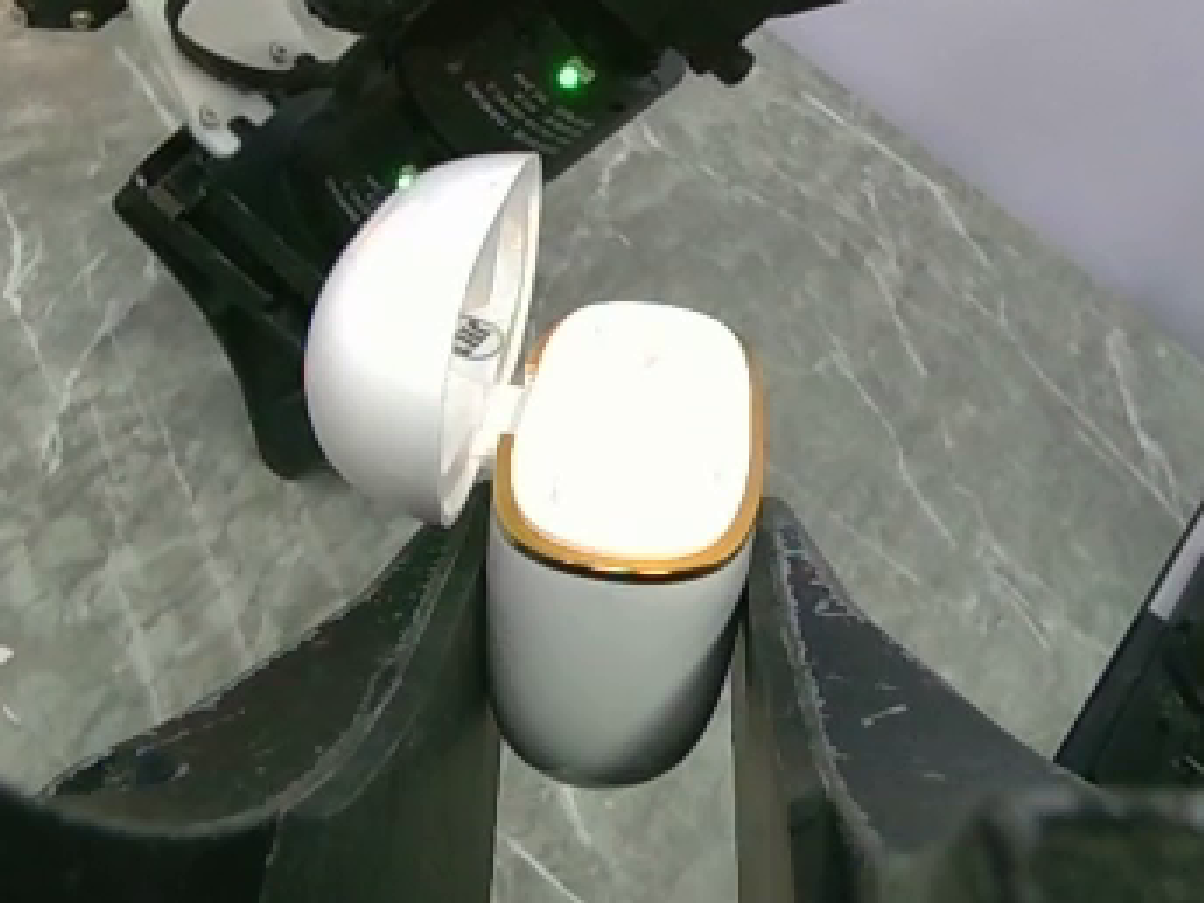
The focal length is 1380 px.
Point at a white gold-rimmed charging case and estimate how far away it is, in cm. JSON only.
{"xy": [617, 453], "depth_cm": 11.7}
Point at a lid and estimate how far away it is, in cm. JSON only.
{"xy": [425, 299], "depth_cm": 11.0}
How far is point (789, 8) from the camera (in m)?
0.31
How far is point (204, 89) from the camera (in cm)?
36.8
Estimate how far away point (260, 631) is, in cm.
41.4
